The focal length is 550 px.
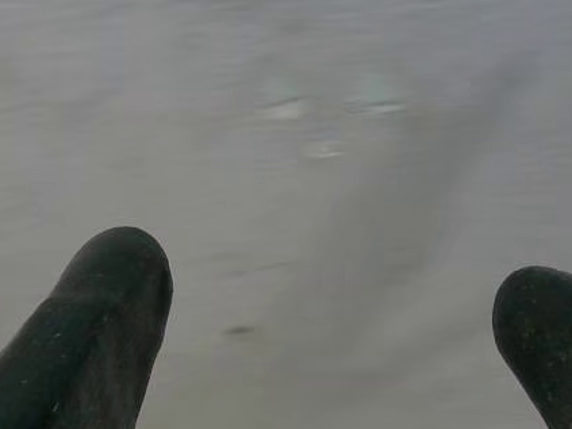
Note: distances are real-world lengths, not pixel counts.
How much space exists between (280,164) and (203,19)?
0.068 m

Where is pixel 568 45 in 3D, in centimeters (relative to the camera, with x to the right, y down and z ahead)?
(10.5, -6.3, 20.4)

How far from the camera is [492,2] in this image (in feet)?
0.656

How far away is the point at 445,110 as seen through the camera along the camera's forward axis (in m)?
0.225

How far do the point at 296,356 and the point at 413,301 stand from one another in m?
0.080

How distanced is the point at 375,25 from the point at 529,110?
0.233 ft

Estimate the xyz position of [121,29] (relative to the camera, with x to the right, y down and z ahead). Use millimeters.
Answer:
(-66, -74, 227)

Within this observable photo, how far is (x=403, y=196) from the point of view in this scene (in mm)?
250

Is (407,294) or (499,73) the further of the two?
(407,294)

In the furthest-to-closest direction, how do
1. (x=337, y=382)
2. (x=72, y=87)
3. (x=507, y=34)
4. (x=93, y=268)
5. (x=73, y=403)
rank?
(x=337, y=382) > (x=72, y=87) > (x=507, y=34) > (x=93, y=268) > (x=73, y=403)

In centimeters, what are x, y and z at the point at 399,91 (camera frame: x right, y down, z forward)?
(4.6, -5.0, 22.4)

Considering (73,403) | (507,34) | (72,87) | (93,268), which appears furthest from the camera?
(72,87)

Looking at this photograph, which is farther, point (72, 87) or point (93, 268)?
point (72, 87)

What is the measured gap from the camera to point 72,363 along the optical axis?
6.4 cm

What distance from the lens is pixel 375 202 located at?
254 mm

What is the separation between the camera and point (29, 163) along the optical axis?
272mm

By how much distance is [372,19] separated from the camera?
21.0 cm

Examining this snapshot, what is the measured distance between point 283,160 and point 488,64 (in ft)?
0.307

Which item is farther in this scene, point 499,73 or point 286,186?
point 286,186

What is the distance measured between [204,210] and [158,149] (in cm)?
3.7

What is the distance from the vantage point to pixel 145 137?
253mm

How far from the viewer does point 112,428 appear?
7.3cm

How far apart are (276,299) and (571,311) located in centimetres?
22.5
